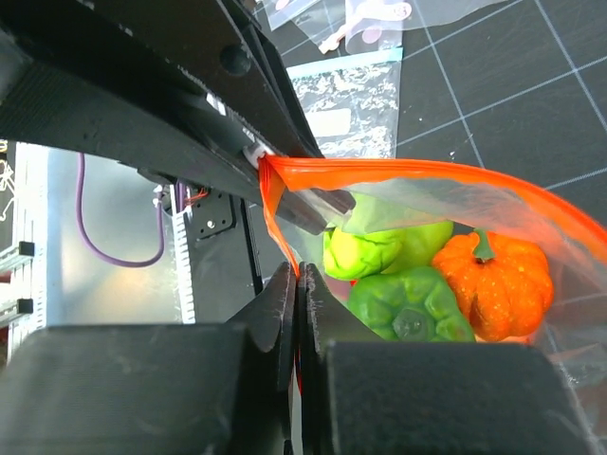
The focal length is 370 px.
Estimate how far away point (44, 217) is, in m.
0.756
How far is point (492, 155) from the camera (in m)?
0.381
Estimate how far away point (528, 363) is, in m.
0.032
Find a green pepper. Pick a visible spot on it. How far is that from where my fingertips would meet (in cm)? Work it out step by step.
Where the fingertips would meet: pixel (297, 272), depth: about 14.9 cm
Green pepper: pixel (410, 305), depth: about 22.4 cm
Forward = object depth - fingertip depth = 22.4 - 14.9 = 7.5 cm
Right of the fingertips: about 6.6 cm
Down from the fingertips: about 3.0 cm
Straight-line distance = sqrt(forward^2 + right^2 + down^2) = sqrt(7.5^2 + 6.6^2 + 3.0^2) = 10.4 cm
